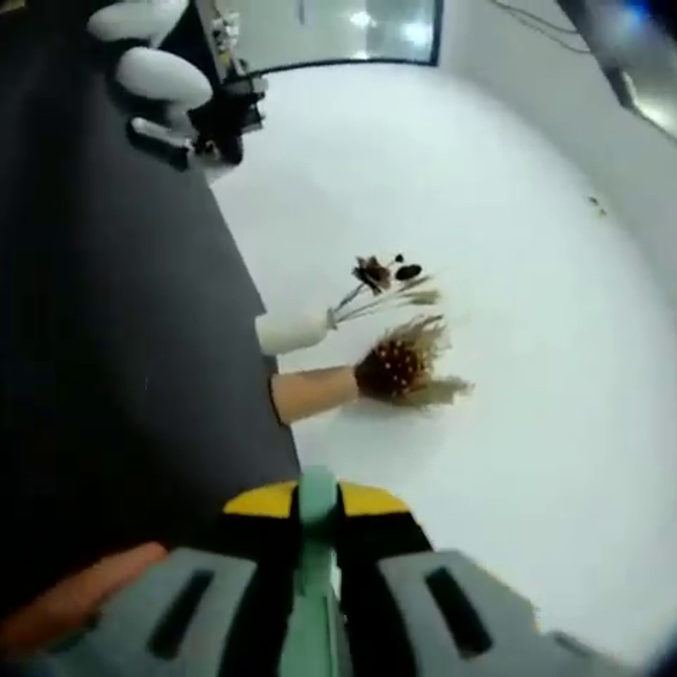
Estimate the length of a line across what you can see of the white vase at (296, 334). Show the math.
True size: about 6.0 cm
Edge pixels: (291, 315), (300, 349)
Apparent size = sqrt((300 - 291)^2 + (349 - 315)^2) = 35 px
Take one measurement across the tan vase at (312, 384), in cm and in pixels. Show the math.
True size: about 7.2 cm
Edge pixels: (309, 369), (319, 412)
Apparent size = sqrt((319 - 309)^2 + (412 - 369)^2) = 44 px
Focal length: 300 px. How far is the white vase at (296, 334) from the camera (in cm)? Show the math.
Distance from the camera = focal length * true size / apparent size = 300 * 6.0 / 35 = 51.4 cm
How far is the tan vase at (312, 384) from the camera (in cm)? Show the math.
Distance from the camera = focal length * true size / apparent size = 300 * 7.2 / 44 = 49.1 cm
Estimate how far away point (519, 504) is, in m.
0.48
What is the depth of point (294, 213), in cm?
80.5
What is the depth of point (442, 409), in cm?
57.9
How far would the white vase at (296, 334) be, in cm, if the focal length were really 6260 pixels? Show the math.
Distance from the camera = focal length * true size / apparent size = 6260 * 6.0 / 35 = 1073.1 cm
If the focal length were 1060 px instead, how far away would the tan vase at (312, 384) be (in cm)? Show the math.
Distance from the camera = focal length * true size / apparent size = 1060 * 7.2 / 44 = 173.5 cm
